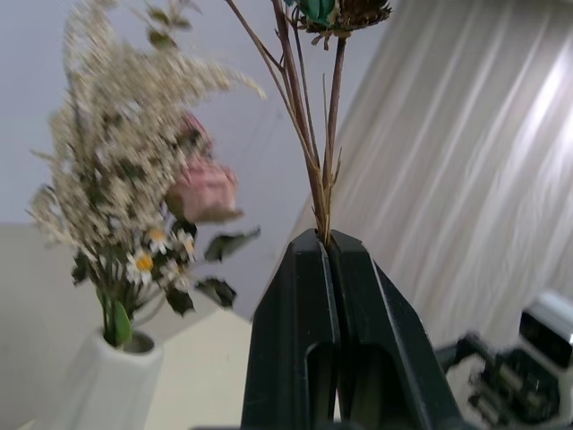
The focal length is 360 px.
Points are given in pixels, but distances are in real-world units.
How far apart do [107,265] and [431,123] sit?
4.691 feet

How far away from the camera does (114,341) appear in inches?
7.94

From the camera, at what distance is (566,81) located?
1.229 m

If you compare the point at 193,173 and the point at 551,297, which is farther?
the point at 551,297

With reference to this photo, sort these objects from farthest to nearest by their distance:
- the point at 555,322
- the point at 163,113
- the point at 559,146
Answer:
the point at 559,146, the point at 555,322, the point at 163,113

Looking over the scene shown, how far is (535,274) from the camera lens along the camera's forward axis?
1255 mm

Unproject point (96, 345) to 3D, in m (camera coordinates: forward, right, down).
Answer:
(0.197, -0.109, 0.072)

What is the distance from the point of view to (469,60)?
131.8 centimetres

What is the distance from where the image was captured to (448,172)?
1373 millimetres

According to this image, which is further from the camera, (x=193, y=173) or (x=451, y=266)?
(x=451, y=266)

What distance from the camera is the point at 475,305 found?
51.92 inches

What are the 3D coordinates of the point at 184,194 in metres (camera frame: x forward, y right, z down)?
(0.193, -0.057, -0.013)

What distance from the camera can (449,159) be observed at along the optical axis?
4.501 feet

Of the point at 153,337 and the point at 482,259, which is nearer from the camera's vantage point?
the point at 153,337

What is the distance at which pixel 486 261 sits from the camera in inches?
51.92

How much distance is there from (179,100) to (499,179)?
141.5 centimetres

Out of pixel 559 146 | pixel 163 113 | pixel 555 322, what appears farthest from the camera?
pixel 559 146

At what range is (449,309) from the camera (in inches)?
53.11

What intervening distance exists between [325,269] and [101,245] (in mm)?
164

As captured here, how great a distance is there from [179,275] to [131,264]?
1.10 inches

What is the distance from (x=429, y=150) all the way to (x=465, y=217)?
296 millimetres

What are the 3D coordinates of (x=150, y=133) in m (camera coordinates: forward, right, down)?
(0.181, -0.071, -0.044)

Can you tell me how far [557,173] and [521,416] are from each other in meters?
1.276
